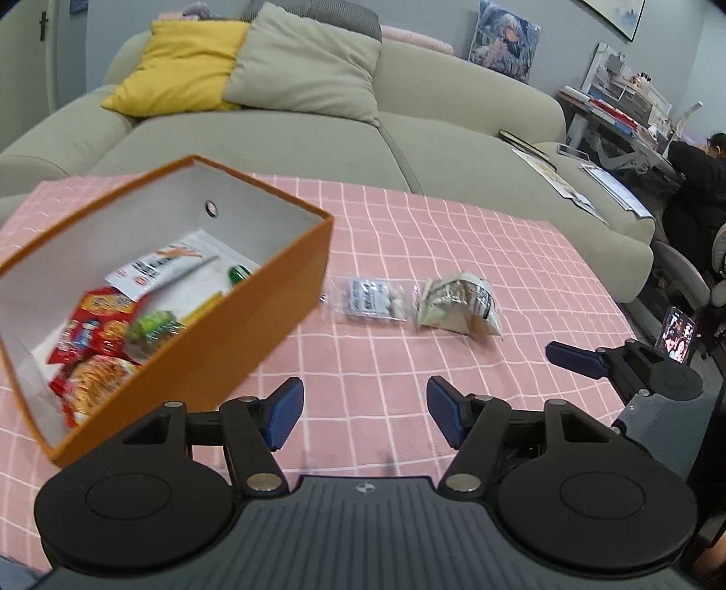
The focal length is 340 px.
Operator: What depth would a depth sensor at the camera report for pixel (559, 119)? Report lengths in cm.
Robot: approx. 121.9 cm
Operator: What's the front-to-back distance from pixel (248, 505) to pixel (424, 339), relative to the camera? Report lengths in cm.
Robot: approx. 32.3 cm
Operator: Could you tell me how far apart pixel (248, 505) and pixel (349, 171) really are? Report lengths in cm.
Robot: approx. 65.9 cm
